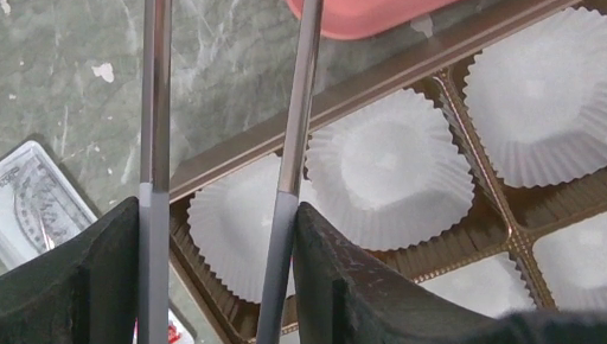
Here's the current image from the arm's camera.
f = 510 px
Query: Estimate the camera's range to the spot at (400, 43). Answer in cm. Just the number.
Result: 27.5
Query: What's the 3D distance the spot at (417, 49) to the spot at (318, 285) in cm? Just the number.
Result: 18.7
Query: How far is the spot at (457, 279) from where the picture was taken in cm? Just the number.
Result: 31.7
